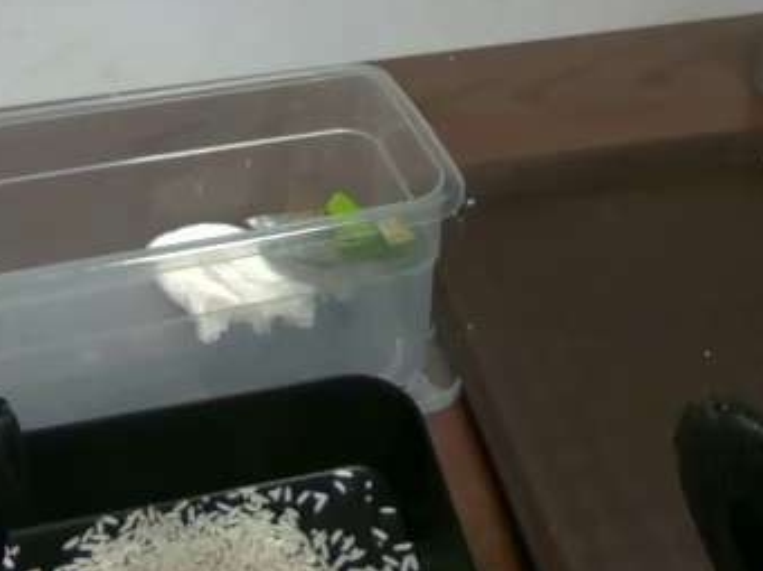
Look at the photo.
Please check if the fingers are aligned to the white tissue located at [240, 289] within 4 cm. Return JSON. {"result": false}
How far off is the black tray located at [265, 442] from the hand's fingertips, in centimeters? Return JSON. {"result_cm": 18.7}
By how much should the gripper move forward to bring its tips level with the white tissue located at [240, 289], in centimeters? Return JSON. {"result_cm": 14.4}
